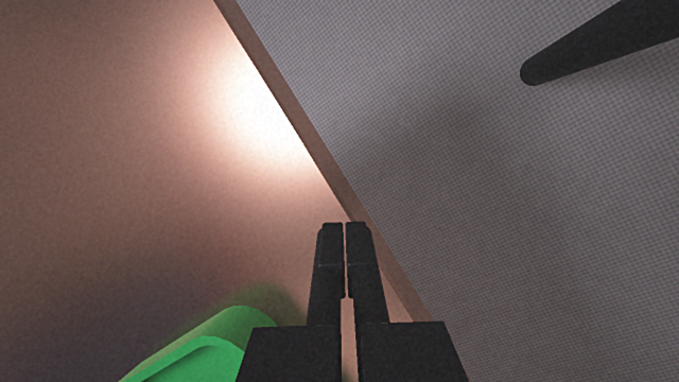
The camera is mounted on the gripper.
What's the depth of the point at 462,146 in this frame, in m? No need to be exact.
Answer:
1.01 m
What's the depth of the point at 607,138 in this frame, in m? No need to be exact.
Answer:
0.89 m
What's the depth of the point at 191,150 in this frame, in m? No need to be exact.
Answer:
0.18 m
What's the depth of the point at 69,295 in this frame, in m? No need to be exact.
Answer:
0.25 m
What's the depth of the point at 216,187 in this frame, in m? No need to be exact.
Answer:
0.18 m
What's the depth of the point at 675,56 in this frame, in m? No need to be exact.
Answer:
0.81 m
